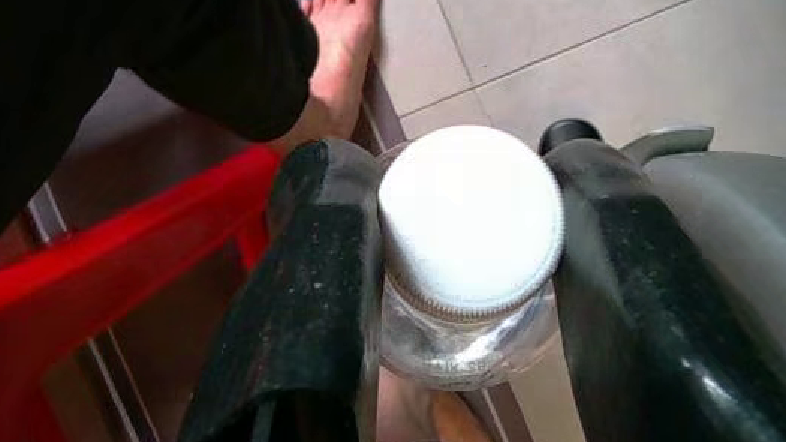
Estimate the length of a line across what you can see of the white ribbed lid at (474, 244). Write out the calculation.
Real span ≈ 2.9 cm
Opposite edges: (461, 126), (483, 315)
Span in the image = √((483 − 461)² + (315 − 126)²) = 190 px
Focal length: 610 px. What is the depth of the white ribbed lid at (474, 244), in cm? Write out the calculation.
Depth = focal length × real span / span in the image = 610 × 2.9 / 190 = 9.3 cm
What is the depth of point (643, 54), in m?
0.642
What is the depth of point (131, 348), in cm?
73.2
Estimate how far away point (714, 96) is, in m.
0.633
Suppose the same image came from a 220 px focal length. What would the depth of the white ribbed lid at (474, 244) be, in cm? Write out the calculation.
Depth = focal length × real span / span in the image = 220 × 2.9 / 190 = 3.4 cm
